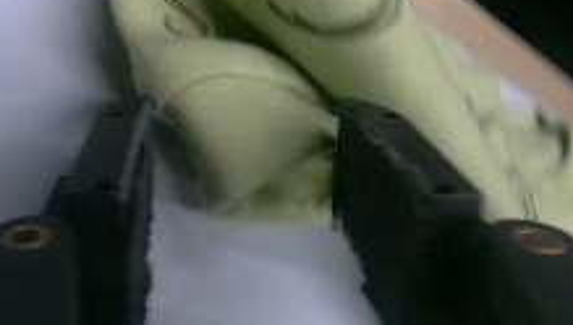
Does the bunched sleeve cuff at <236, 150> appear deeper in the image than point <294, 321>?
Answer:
no
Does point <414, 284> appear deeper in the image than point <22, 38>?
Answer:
no
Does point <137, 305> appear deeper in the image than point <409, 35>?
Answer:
no
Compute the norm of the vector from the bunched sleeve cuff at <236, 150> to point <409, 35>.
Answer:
1.6 inches
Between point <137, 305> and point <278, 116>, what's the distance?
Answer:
1.6 inches
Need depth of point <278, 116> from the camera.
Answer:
3.9 inches
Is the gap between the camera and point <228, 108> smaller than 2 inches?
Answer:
no
